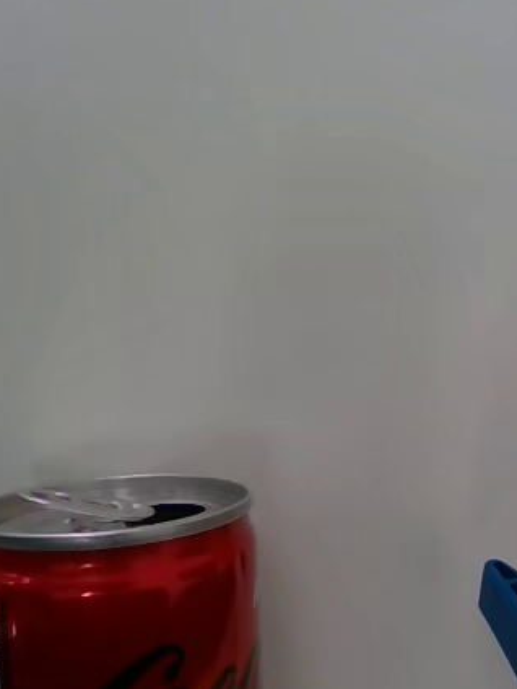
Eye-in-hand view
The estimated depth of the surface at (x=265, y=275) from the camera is 151mm.
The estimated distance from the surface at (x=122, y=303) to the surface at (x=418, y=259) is 70mm.
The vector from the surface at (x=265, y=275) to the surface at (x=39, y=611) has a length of 89mm.
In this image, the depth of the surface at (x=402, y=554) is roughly 151mm.
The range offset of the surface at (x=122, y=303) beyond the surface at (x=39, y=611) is 57mm.
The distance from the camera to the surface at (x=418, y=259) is 155mm.
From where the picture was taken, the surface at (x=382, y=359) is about 153mm away.
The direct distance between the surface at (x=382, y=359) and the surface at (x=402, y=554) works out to 47mm.
